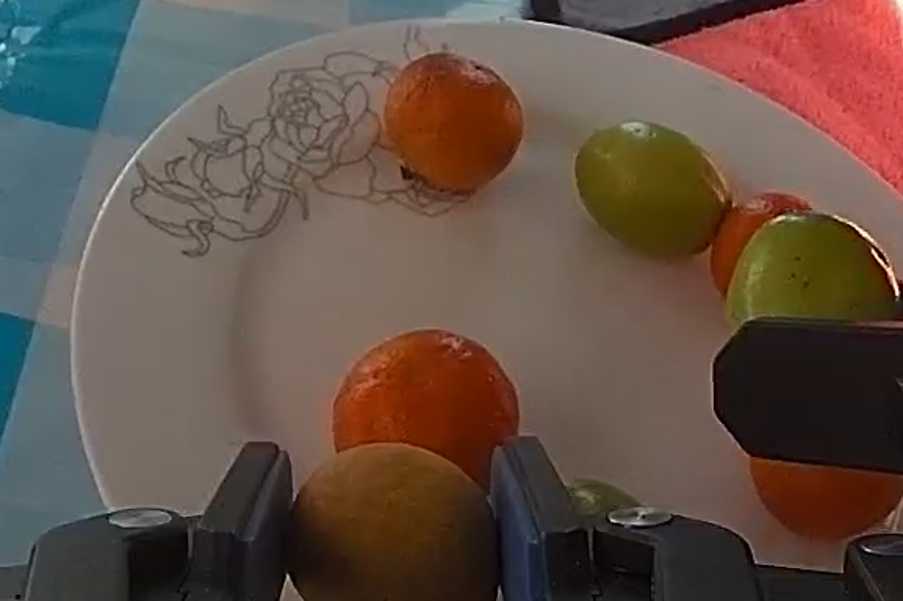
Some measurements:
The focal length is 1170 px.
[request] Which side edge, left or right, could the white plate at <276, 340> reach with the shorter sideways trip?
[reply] left
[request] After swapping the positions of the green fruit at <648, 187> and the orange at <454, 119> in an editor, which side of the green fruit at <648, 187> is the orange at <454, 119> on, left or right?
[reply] right
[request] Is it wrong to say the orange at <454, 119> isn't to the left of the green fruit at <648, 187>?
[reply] yes
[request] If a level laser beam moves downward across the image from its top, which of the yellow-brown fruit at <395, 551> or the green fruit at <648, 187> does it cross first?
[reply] the green fruit
